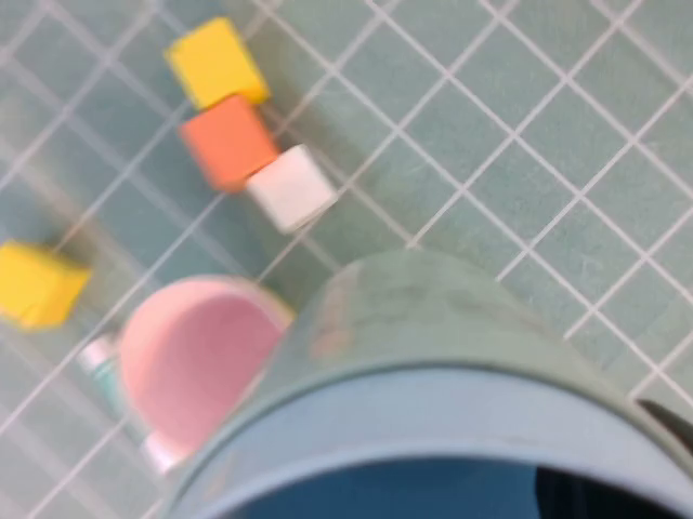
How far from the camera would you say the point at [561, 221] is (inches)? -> roughly 14.9 in
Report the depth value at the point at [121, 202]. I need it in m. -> roughly 0.392 m
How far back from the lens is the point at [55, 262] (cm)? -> roughly 37.5 cm
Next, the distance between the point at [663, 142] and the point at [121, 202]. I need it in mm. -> roughly 316 mm
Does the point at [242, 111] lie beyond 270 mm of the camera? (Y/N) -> Y
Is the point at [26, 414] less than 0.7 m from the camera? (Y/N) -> Y
